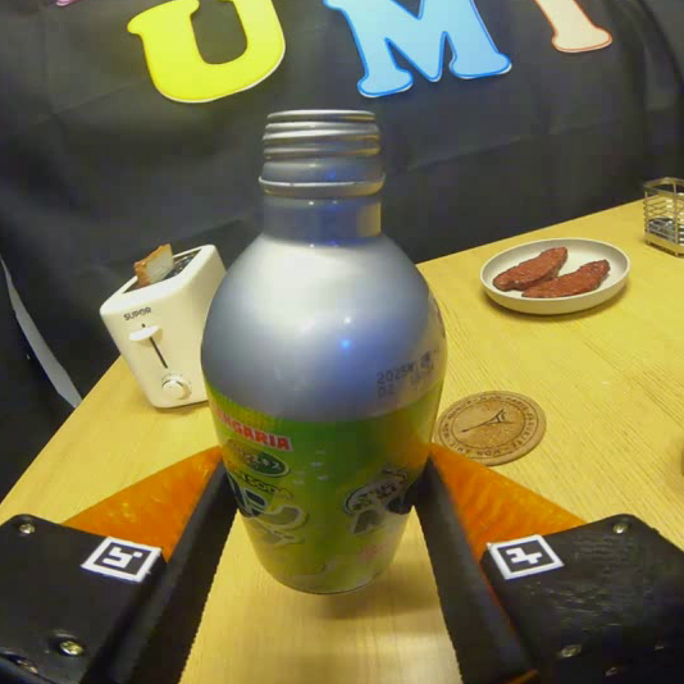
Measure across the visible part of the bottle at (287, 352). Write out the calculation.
Actual size ≈ 5.8 cm
Edge pixels: (203, 352), (445, 352)
Size in the image = 445 - 203 = 242 px
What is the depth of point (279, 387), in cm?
8.6
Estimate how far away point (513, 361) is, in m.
0.366
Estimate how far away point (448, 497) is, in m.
0.102
